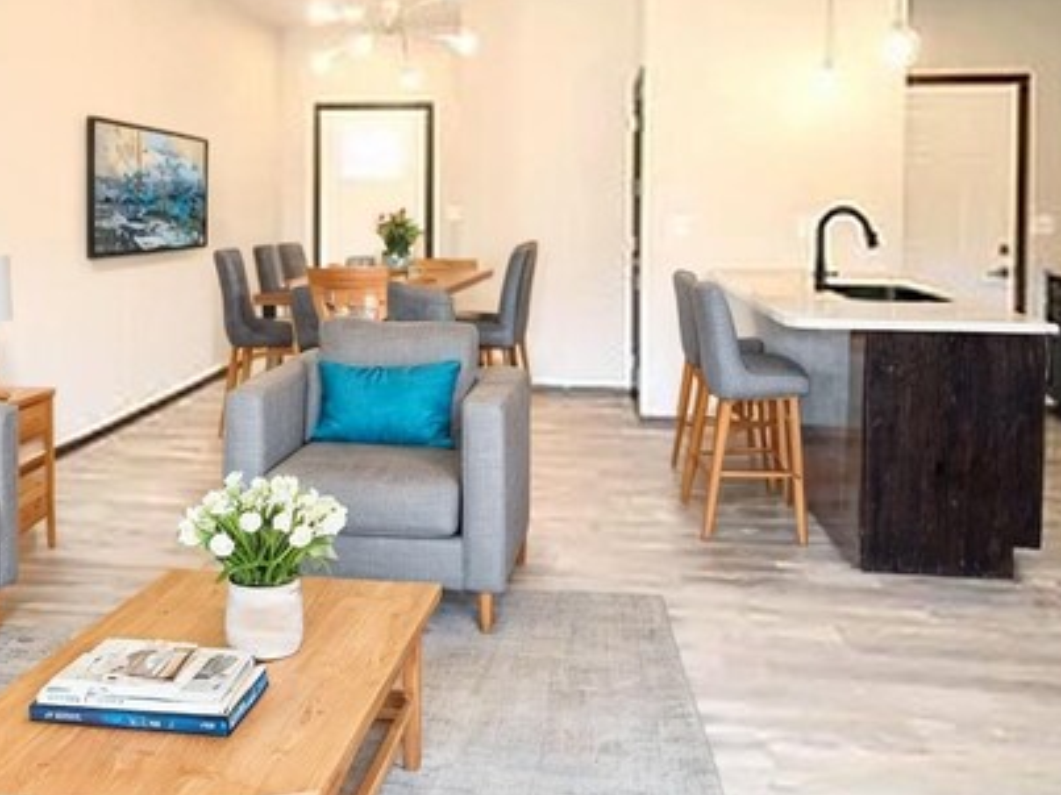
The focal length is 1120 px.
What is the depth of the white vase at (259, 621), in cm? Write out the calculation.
Opposite edges: (264, 587), (264, 662)
Real span ≈ 15.0 cm
Span in pixels = 662 − 587 = 75 px
Distance from the camera = focal length × real span / span in pixels = 1120 × 15.0 / 75 = 224.0 cm
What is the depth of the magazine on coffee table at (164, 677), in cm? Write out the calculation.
Opposite edges: (35, 700), (264, 668)
Real span ≈ 41.4 cm
Span in pixels = √((264 − 35)² + (700 − 668)²) = 231 px
Distance from the camera = focal length × real span / span in pixels = 1120 × 41.4 / 231 = 200.7 cm
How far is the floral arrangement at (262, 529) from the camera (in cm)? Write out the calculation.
Opposite edges: (177, 529), (344, 529)
Real span ≈ 33.1 cm
Span in pixels = 344 − 177 = 167 px
Distance from the camera = focal length × real span / span in pixels = 1120 × 33.1 / 167 = 222.0 cm
